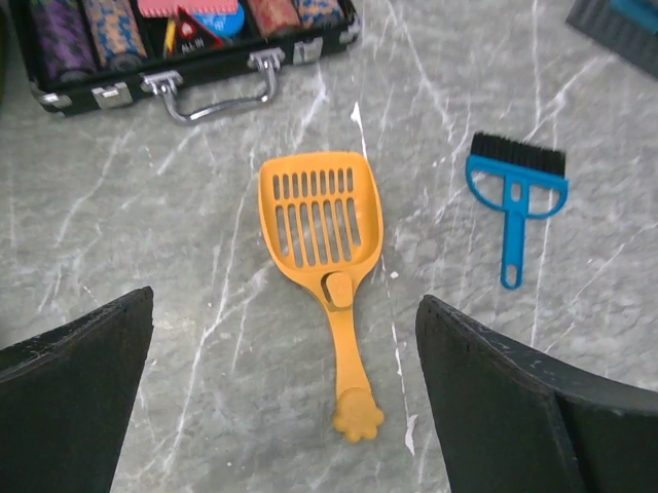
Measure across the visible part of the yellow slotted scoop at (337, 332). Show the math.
Actual size ≈ 24.5 cm
Edge pixels: (312, 153), (353, 442)
Size in pixels = sqrt((353 - 312)^2 + (442 - 153)^2) = 292 px
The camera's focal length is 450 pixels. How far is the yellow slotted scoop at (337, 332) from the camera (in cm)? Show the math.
Depth = focal length * actual size / size in pixels = 450 * 24.5 / 292 = 37.8 cm
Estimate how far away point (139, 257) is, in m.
0.375
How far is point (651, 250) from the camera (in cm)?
44.7
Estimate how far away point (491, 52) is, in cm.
48.3
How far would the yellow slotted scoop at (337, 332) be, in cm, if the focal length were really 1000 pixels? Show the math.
Depth = focal length * actual size / size in pixels = 1000 * 24.5 / 292 = 83.9 cm
